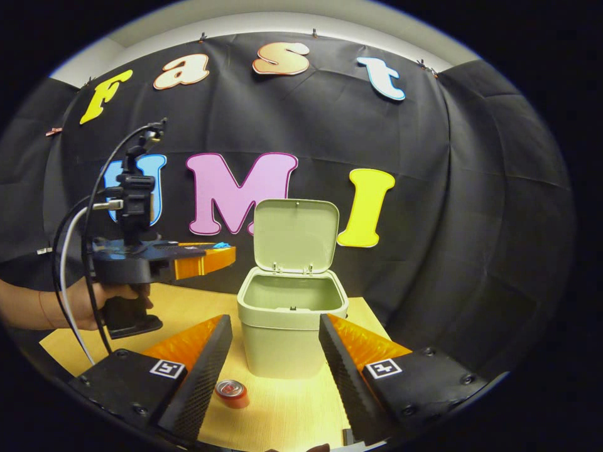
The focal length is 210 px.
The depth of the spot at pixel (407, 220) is 65.2 cm.
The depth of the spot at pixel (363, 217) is 63.3 cm.
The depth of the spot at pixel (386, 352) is 8.3 cm.
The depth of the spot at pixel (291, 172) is 57.0 cm.
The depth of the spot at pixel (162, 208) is 55.8 cm.
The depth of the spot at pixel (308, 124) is 53.5 cm.
